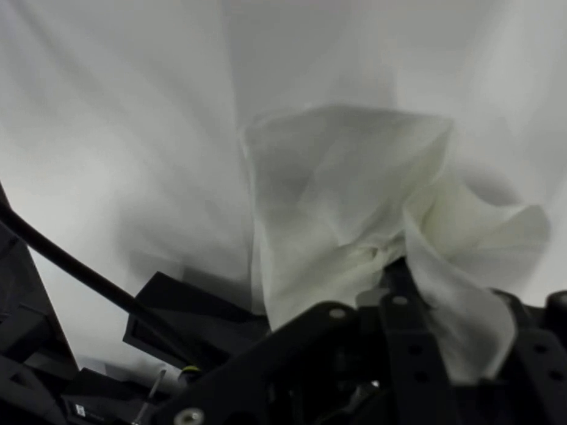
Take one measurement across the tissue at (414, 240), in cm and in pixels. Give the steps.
Actual size ≈ 10.5 cm
Edges: (254, 195), (528, 273)
Size in pixels = √((528 − 254)² + (273 − 195)²) = 285 px
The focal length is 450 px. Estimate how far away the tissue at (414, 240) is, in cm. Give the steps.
Depth = focal length × actual size / size in pixels = 450 × 10.5 / 285 = 16.6 cm
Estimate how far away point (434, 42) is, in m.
0.128
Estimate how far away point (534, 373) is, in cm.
9.0
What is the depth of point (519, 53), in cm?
12.3
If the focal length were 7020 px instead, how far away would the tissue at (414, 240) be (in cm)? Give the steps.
Depth = focal length × actual size / size in pixels = 7020 × 10.5 / 285 = 258.6 cm
